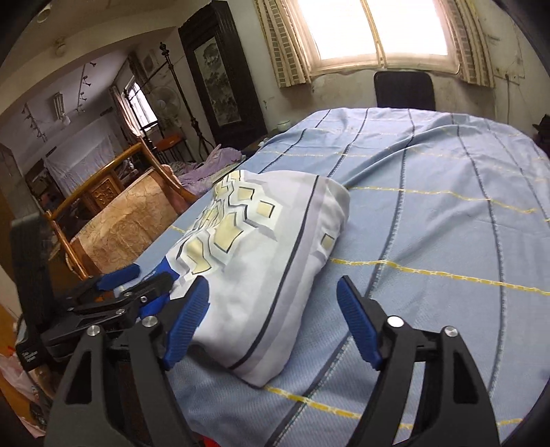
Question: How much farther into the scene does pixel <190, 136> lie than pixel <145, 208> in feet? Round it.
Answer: 5 ft

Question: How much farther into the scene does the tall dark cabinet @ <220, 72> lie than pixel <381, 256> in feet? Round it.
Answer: 4 ft

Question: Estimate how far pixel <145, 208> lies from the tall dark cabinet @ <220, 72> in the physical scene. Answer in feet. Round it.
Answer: 5 ft

